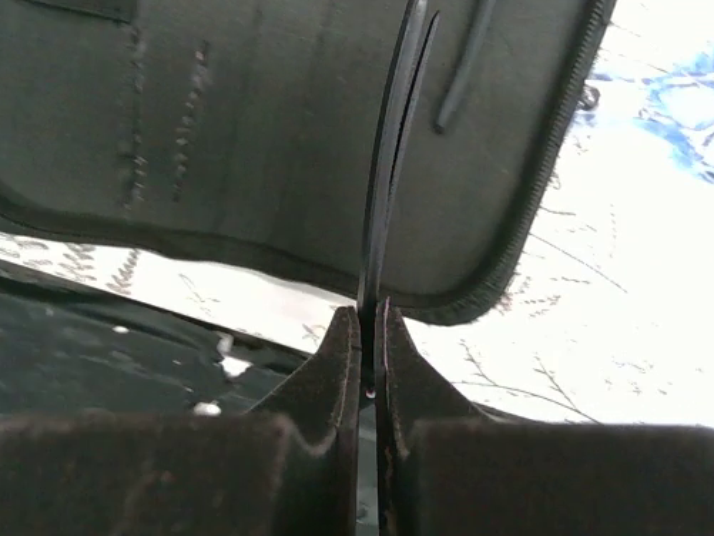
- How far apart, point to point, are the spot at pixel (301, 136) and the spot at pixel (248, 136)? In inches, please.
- They're about 0.7 inches apart.
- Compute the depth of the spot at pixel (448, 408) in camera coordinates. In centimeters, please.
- The spot at pixel (448, 408) sits about 8.3 centimeters away.
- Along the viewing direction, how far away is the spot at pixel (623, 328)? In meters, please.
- It's 0.233 meters away.
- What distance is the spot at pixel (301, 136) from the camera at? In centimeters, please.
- I'd say 19.9 centimeters.
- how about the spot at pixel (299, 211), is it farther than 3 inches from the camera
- Yes.
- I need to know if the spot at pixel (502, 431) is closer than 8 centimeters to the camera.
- Yes.
